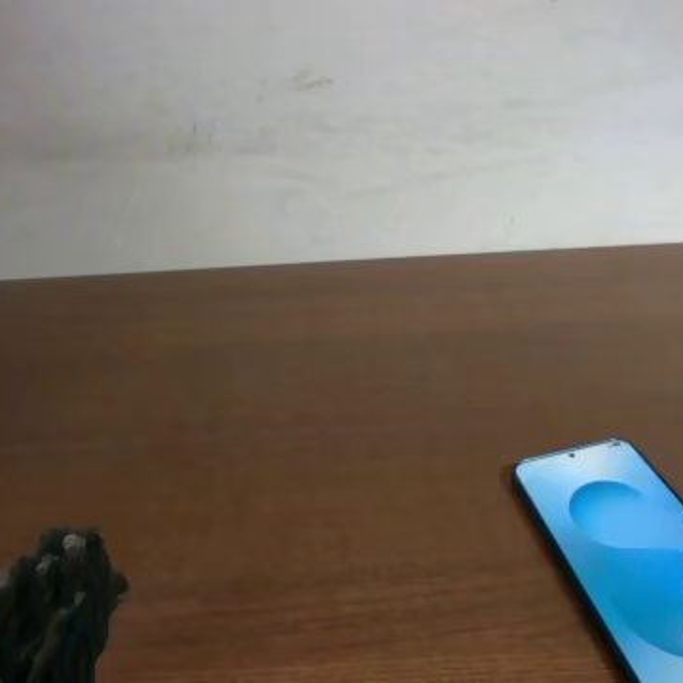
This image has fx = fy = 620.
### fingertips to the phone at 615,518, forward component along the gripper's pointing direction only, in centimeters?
17.3

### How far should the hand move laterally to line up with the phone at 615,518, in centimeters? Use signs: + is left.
-10.6

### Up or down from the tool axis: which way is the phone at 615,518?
down

